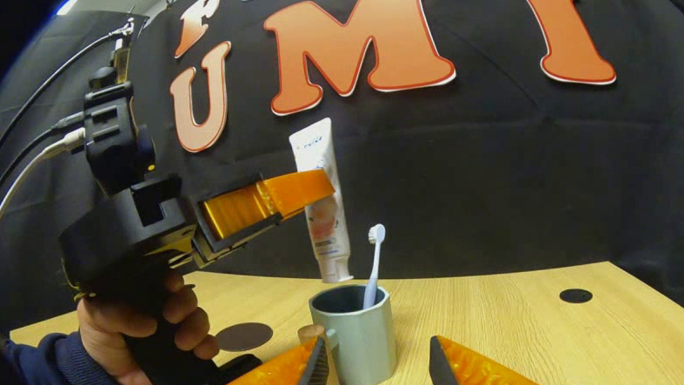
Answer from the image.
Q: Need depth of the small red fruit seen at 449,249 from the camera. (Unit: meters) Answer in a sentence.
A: I can't find the small red fruit in this picture.
Q: Let me know the depth of the surface at 348,299. (Unit: meters) Tell me briefly.
A: About 0.257 metres from the camera.
Q: At which pixel can you see the cup, and how far away, in meters?
A: 357,337, 0.195 metres
Q: How far off is the toothpaste seen at 326,207 from the surface at 327,71? (Unit: meters) Answer in a sentence.
A: They're about 0.362 metres apart.
Q: Based on this photo, what's the distance between the surface at 249,230 and the dark round coaster seen at 242,335? (Unit: meters) Tell me briefly.
A: About 0.261 metres.
Q: Measure the straight-line distance from the surface at 366,193 to the surface at 472,142. (Unit: meters) Tell me briefly.
A: About 0.206 metres, straight-line.
